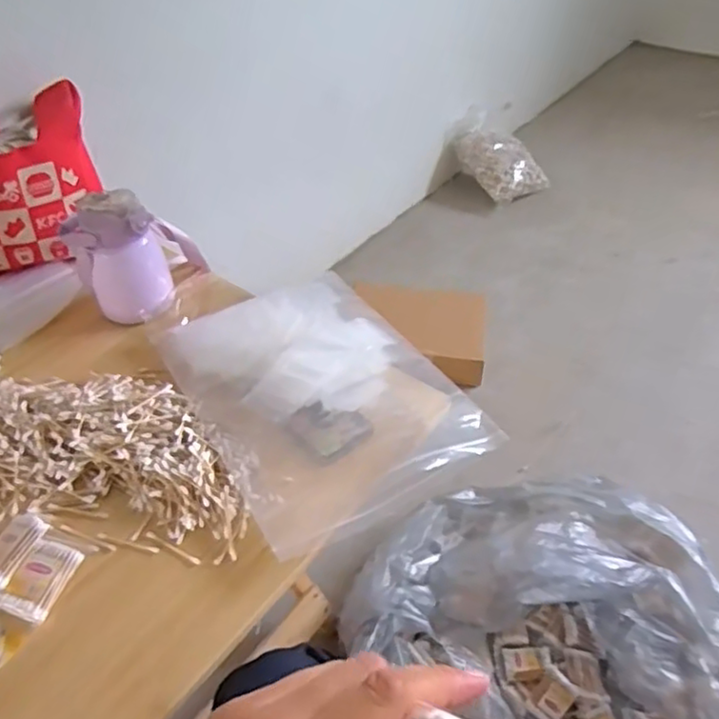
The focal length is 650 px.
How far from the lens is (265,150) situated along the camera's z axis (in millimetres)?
1727

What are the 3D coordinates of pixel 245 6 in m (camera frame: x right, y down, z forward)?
(-0.267, -0.825, 1.516)

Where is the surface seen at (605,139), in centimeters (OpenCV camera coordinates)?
(85.5, -76.6, 228.1)

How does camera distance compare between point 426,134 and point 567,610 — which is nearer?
point 567,610

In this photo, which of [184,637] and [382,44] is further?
[382,44]

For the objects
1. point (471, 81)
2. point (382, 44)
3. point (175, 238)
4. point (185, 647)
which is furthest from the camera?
point (471, 81)

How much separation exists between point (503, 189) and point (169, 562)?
172.5 centimetres

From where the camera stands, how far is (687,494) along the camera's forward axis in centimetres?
133.0

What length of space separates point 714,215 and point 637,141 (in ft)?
1.360

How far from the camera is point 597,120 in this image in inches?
93.53

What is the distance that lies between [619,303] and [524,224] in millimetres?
387

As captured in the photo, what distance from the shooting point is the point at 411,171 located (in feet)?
6.683

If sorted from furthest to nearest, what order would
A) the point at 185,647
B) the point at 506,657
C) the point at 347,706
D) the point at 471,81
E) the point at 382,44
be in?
the point at 471,81 > the point at 382,44 > the point at 506,657 > the point at 185,647 > the point at 347,706

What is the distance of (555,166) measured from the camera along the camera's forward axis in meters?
2.184

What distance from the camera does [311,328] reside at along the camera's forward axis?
2.763ft

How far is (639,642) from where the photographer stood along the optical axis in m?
0.972

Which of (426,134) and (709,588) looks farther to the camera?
(426,134)

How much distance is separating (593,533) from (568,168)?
144.4cm

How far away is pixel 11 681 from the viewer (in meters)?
0.573

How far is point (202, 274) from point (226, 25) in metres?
0.842

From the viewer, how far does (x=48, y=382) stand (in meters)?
0.817

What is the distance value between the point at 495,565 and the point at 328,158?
1247 millimetres

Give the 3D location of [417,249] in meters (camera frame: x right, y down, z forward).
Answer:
(0.159, -0.304, 1.794)
